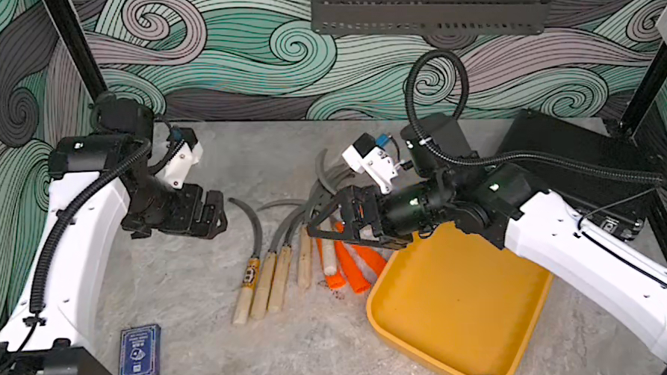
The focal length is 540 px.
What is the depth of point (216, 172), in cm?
114.7
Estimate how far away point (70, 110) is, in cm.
110.3
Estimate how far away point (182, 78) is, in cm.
118.0
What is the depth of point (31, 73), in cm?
96.7
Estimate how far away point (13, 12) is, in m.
0.916
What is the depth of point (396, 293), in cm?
95.5
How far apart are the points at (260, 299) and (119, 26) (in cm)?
61.6
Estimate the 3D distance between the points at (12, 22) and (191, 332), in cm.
60.4
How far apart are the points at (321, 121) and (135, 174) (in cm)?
72.6
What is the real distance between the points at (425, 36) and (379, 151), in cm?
49.6
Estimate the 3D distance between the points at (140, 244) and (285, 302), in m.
0.316
